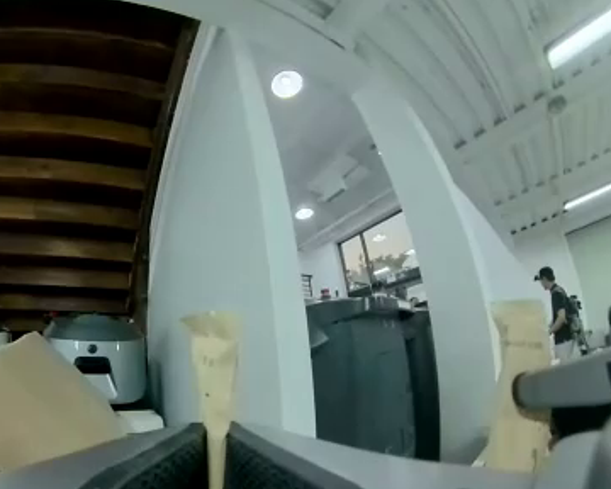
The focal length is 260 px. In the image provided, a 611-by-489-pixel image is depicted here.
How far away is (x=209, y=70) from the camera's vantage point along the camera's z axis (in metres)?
1.23

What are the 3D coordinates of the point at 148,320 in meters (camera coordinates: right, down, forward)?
(-1.329, 0.625, 1.843)

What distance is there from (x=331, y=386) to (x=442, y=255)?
755mm

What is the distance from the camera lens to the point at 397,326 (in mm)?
970

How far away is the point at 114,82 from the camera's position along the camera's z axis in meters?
1.05

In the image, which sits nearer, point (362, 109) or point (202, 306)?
point (202, 306)

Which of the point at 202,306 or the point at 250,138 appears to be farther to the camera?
the point at 202,306

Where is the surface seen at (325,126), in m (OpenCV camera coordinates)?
(0.455, -2.290, 5.160)

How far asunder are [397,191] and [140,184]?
1439 millimetres

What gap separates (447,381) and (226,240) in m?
1.04

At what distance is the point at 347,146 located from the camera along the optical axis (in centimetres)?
574.0

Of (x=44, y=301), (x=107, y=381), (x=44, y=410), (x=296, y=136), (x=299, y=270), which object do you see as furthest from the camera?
(x=296, y=136)

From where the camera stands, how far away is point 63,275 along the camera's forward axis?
1.30 meters

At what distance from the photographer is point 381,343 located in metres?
0.83

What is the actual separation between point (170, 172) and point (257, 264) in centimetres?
146.7

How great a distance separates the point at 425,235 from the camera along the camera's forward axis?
121.6cm

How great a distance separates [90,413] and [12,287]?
196.8cm

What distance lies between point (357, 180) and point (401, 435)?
6.41 metres

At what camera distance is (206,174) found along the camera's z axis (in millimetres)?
1041

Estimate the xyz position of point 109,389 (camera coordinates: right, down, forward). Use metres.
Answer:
(-0.765, 0.576, 0.709)

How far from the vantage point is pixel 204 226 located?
0.97 metres

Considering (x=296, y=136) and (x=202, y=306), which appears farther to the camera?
(x=296, y=136)

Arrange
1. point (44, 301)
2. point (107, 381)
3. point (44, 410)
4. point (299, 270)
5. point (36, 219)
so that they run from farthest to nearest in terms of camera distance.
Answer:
point (44, 301) > point (36, 219) > point (107, 381) > point (299, 270) > point (44, 410)
